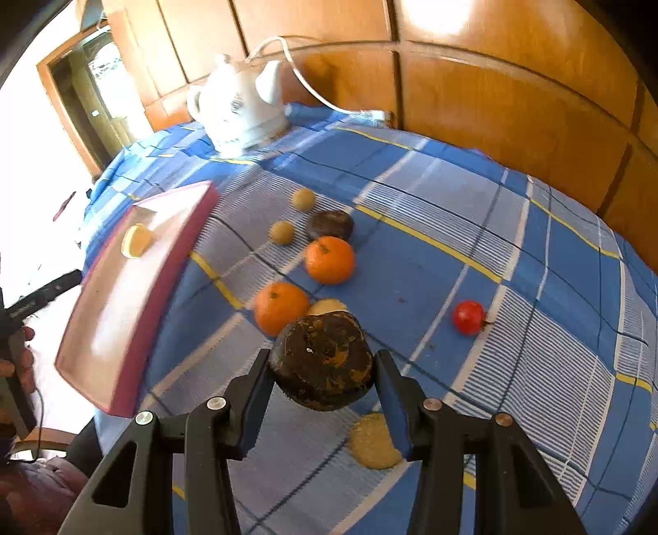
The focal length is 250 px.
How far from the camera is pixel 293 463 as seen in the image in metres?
0.138

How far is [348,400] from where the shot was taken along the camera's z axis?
0.332ft

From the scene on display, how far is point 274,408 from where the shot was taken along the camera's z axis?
0.529 feet

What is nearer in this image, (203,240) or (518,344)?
(518,344)

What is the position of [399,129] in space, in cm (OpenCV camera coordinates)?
(13.7, -28.3, 37.5)

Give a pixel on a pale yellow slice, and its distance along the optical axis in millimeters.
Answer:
[374,440], 120 millimeters

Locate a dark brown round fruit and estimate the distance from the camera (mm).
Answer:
(323, 362), 103 mm

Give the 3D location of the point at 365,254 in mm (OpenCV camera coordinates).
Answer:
(38, -29, 224)

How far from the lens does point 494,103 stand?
0.226 meters

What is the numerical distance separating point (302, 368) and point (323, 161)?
0.960ft

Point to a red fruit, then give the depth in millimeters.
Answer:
(469, 317), 159 millimeters

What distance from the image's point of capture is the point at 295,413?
0.517 feet

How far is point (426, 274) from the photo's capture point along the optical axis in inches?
7.97

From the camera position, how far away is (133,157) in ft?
2.112

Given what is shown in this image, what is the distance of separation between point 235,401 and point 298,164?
314 millimetres

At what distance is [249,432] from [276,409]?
96mm

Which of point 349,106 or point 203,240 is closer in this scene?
point 203,240

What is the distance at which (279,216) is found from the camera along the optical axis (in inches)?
10.55

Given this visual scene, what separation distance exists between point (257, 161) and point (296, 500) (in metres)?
0.385

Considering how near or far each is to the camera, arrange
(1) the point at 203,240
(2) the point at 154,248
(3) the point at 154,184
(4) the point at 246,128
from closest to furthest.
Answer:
(1) the point at 203,240, (2) the point at 154,248, (4) the point at 246,128, (3) the point at 154,184
